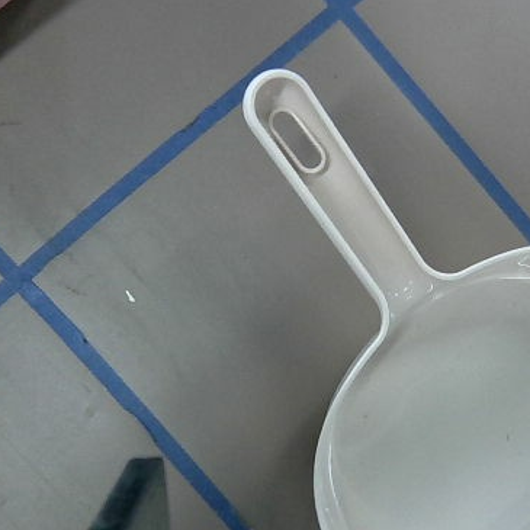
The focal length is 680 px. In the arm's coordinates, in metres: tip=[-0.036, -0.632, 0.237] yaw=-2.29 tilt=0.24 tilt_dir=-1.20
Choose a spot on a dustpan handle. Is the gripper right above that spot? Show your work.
Dustpan handle: pixel (362, 244)
Going straight down, the gripper lands at: (305, 370)
Offset right in the picture ≈ 0.025 m
Offset up in the picture ≈ 0.067 m
Picture right, in the arm's axes = (cos(yaw), sin(yaw)) = (cos(-2.29), sin(-2.29)) = (-0.659, -0.752)
Picture up, in the arm's axes = (-sin(yaw), cos(yaw)) = (0.752, -0.659)
Move = offset right × picture right + offset up × picture up = 0.025 × (-0.659, -0.752) + 0.067 × (0.752, -0.659) = (0.034, -0.063) m
Goal = tip + move = (-0.036, -0.632) + (0.034, -0.063) = (-0.002, -0.695) m
Length of the move = √(0.034² + (-0.063)²) = 0.072 m
Lined up (within 0.02 m)? 0.072 ≥ 0.02, so no
